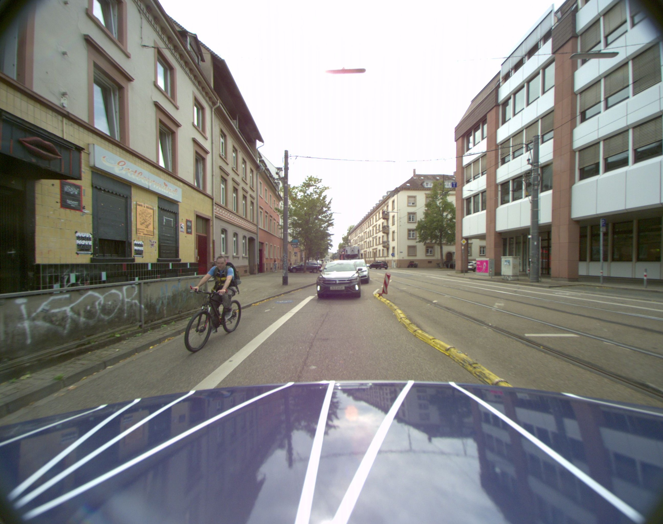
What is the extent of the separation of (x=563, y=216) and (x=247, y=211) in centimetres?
2290

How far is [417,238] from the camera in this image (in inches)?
1749

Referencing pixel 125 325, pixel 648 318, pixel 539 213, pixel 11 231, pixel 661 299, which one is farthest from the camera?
pixel 539 213

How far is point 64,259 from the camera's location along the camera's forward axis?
6.10 metres

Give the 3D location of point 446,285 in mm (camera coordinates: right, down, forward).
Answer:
(7289, 1311, 14873)

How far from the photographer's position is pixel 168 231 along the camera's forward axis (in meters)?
10.2

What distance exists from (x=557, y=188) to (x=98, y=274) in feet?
75.6

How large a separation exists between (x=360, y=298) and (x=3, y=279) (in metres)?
9.41

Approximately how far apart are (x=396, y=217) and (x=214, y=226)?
37.7 m

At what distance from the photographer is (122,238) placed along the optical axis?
7.88 meters

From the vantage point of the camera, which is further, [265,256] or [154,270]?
[265,256]

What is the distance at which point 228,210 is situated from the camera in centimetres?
1651

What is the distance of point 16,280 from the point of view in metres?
5.23

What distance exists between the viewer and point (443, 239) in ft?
146

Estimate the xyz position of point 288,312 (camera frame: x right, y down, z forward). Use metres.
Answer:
(-1.46, 1.56, 7.60)

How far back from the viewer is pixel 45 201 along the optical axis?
18.6 ft

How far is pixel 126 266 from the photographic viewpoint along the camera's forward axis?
7918mm

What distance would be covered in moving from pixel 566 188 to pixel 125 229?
22383 millimetres

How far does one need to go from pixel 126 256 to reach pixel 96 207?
1.81 m

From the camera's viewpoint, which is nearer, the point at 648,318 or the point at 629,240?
the point at 648,318

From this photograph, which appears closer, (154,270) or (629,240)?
(154,270)

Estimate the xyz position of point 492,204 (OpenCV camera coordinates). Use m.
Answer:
(13.94, -5.21, 20.27)

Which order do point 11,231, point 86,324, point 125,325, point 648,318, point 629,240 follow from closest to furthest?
point 86,324 < point 125,325 < point 11,231 < point 648,318 < point 629,240
